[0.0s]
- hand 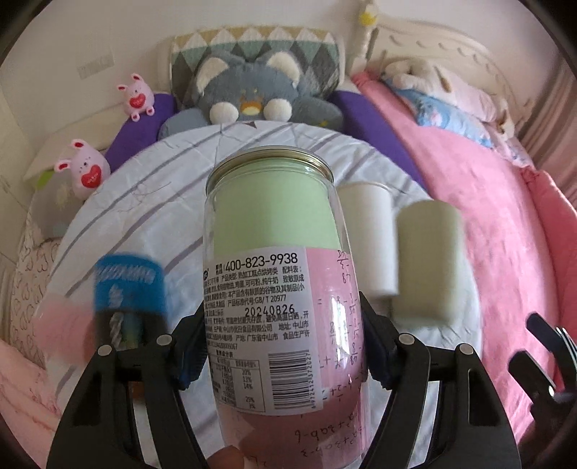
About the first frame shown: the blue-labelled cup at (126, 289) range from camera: 12 centimetres
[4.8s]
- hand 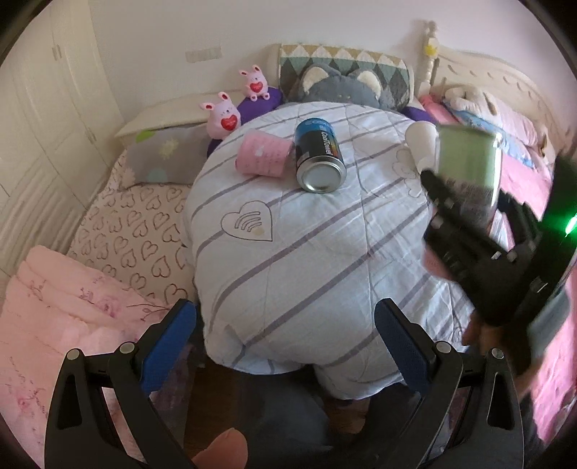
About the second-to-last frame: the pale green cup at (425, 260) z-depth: 15 centimetres
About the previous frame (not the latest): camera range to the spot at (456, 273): 14 centimetres
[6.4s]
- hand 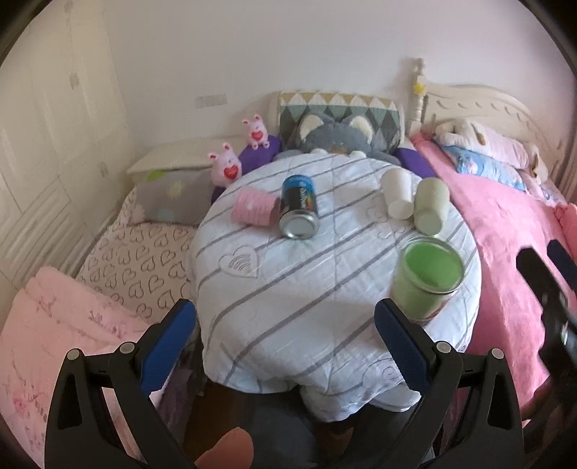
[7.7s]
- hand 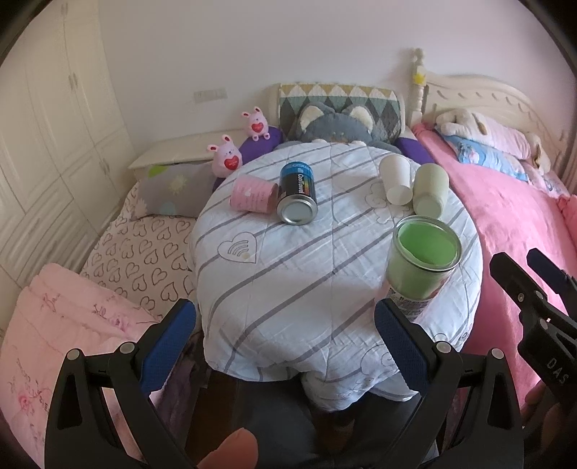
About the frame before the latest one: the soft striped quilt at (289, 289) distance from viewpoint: 30 centimetres
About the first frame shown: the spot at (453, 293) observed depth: 14 centimetres
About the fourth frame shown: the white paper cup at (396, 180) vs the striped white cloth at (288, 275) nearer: the striped white cloth
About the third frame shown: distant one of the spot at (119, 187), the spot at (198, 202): the spot at (119, 187)
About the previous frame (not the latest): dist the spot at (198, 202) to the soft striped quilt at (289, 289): 87 centimetres
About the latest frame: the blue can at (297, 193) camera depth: 33 centimetres
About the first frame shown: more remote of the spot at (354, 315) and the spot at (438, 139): the spot at (438, 139)
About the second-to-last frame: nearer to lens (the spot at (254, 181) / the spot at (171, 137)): the spot at (254, 181)
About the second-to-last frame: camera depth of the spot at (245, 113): 129 centimetres
